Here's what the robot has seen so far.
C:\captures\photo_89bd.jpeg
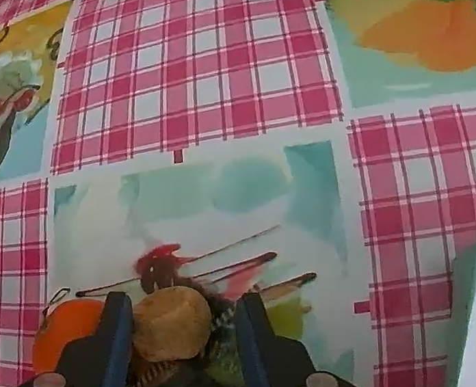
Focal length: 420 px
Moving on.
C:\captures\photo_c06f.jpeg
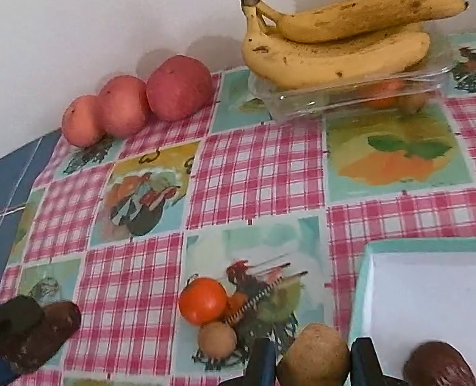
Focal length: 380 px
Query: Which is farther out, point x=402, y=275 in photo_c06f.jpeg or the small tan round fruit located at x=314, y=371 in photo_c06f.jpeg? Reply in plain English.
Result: Point x=402, y=275 in photo_c06f.jpeg.
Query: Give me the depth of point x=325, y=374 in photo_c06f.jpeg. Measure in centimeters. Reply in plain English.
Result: Point x=325, y=374 in photo_c06f.jpeg sits about 10.2 cm away.
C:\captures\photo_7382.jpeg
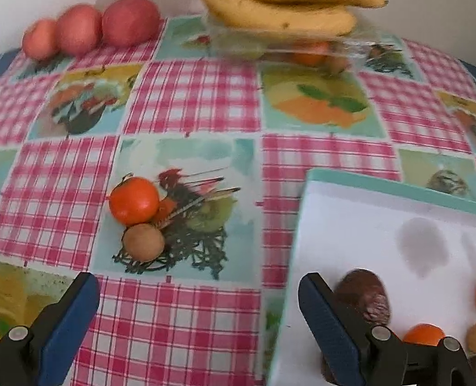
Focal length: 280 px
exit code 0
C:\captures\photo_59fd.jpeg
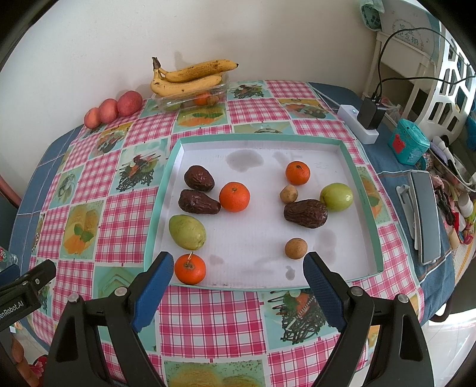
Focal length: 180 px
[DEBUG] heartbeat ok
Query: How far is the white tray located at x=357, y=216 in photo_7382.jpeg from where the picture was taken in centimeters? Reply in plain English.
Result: 20.1 cm from the camera.
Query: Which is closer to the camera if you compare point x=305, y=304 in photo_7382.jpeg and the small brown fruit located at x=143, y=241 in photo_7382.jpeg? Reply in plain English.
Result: Point x=305, y=304 in photo_7382.jpeg is closest.
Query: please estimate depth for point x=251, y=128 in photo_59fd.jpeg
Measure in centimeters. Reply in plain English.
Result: 33.1 cm.
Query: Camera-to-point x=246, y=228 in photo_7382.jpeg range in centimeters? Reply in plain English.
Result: Around 19.9 cm.
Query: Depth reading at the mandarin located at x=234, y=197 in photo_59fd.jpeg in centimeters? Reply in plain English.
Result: The depth is 22.5 cm.
